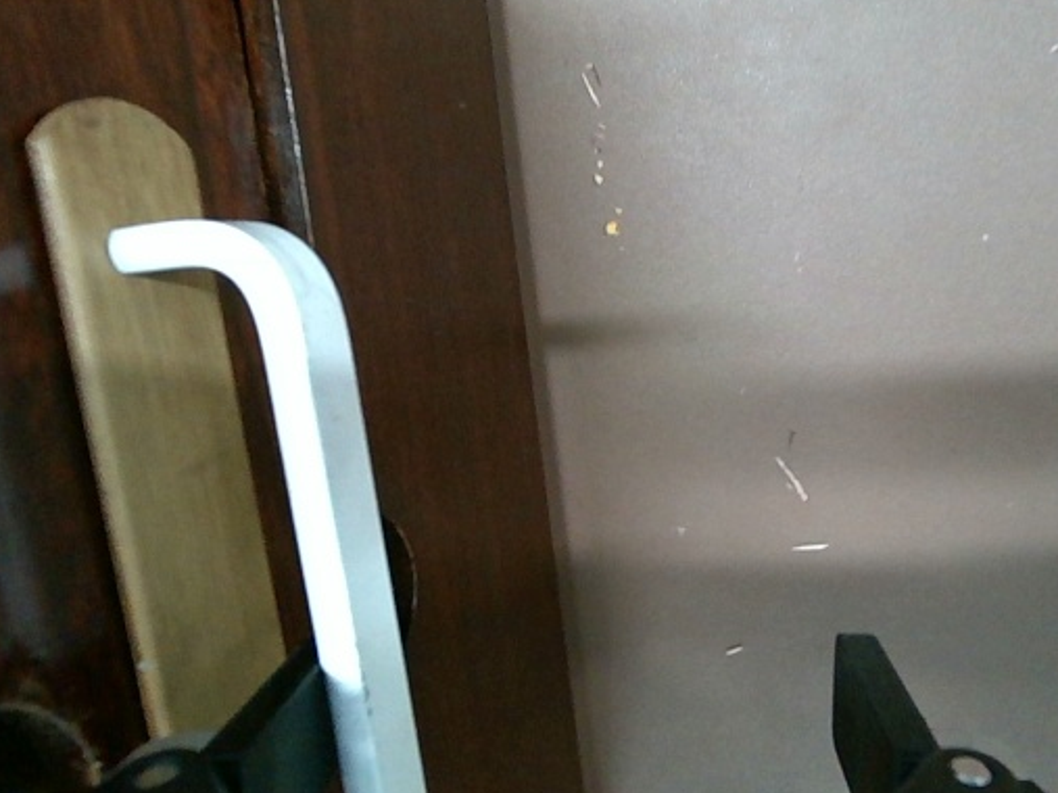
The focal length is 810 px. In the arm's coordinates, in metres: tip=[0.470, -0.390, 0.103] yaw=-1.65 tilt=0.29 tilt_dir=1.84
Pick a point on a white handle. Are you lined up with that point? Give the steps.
White handle: pixel (289, 286)
Going straight down, the gripper lands at: (708, 473)
Offset right in the picture: about -0.031 m
Offset up in the picture: about 0.079 m
Picture right, in the arm's axes = (cos(yaw), sin(yaw)) = (cos(-1.65), sin(-1.65)) = (-0.079, -0.997)
Picture up, in the arm's axes = (-sin(yaw), cos(yaw)) = (0.997, -0.079)
Move = offset right * picture right + offset up * picture up = -0.031 * (-0.079, -0.997) + 0.079 * (0.997, -0.079) = (0.081, 0.025) m
Goal = tip + move = (0.470, -0.390) + (0.081, 0.025) = (0.551, -0.365) m
Distance to move = sqrt(0.081^2 + 0.025^2) = 0.085 m
Lined up (within 0.02 m)? 0.085 >= 0.02, so no
